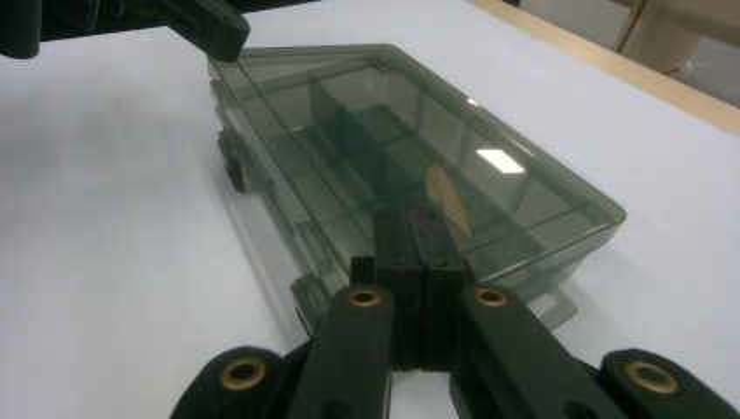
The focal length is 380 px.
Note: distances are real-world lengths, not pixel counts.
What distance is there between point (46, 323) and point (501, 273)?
203mm

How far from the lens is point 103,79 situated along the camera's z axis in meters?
0.326

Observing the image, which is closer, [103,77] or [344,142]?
[344,142]

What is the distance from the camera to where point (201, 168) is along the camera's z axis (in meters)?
0.252

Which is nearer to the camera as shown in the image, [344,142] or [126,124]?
[344,142]

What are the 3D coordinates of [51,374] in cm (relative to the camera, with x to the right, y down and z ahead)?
(-13.5, 7.0, 16.0)

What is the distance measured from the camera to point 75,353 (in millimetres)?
166

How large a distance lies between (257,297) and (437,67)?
27.2cm

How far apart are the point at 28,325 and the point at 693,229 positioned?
358mm

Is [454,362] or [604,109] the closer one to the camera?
[454,362]

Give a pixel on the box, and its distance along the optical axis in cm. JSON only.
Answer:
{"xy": [349, 131], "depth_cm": 25.8}

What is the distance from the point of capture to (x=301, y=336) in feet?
0.572

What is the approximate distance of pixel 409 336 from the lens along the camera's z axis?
0.261 feet

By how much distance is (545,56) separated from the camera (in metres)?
0.377

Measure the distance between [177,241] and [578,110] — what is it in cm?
31.3

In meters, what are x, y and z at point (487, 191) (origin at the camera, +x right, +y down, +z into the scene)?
(0.073, -0.011, 0.236)

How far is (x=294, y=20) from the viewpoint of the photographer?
0.422m

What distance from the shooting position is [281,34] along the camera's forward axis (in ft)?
1.301
